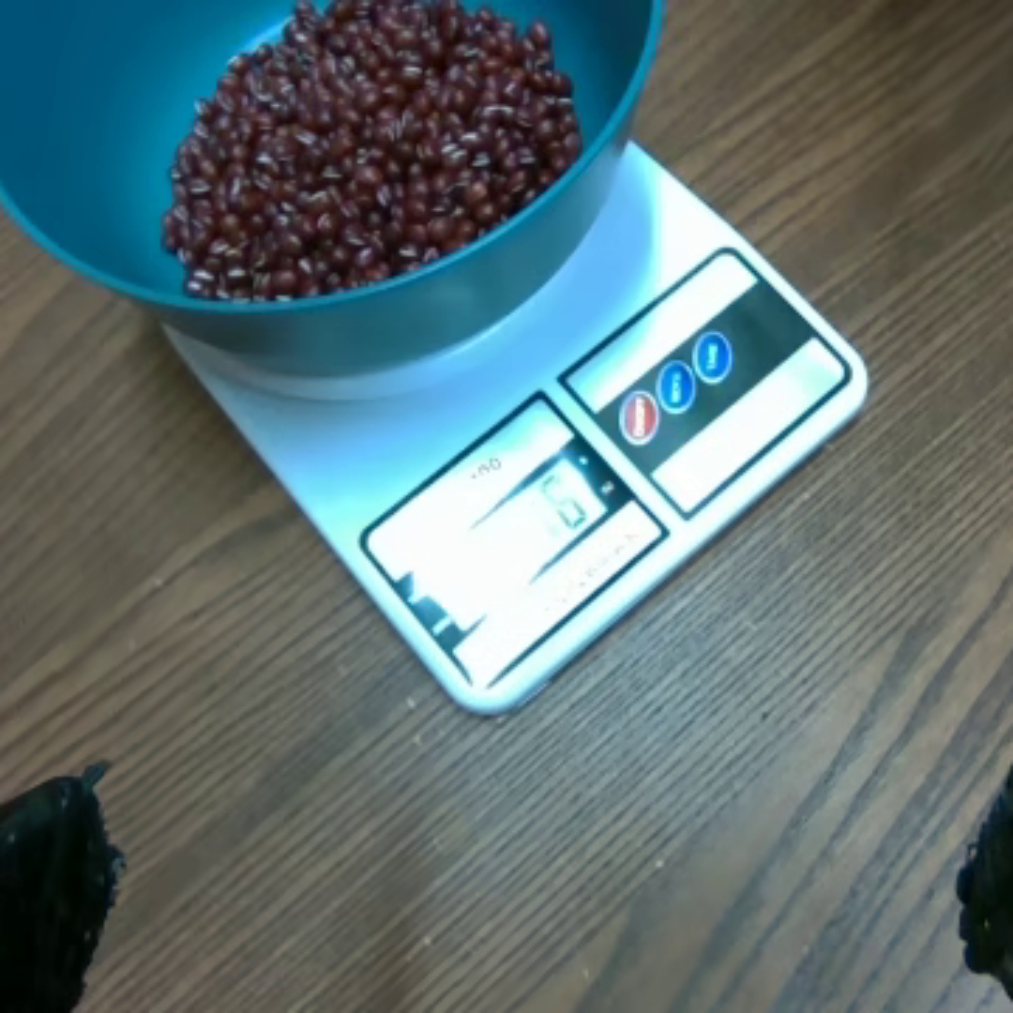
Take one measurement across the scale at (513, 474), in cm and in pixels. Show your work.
Real size ≈ 15.0 cm
Opposite edges: (324, 536), (718, 217)
Size in the image = √((718 - 324)² + (536 - 217)²) = 507 px
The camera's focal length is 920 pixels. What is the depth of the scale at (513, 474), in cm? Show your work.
Distance = focal length × real size / size in the image = 920 × 15.0 / 507 = 27.2 cm
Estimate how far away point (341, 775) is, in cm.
25.1
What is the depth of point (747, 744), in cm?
24.6
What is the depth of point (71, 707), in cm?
26.4
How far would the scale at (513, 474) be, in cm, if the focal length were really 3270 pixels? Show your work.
Distance = focal length × real size / size in the image = 3270 × 15.0 / 507 = 96.7 cm
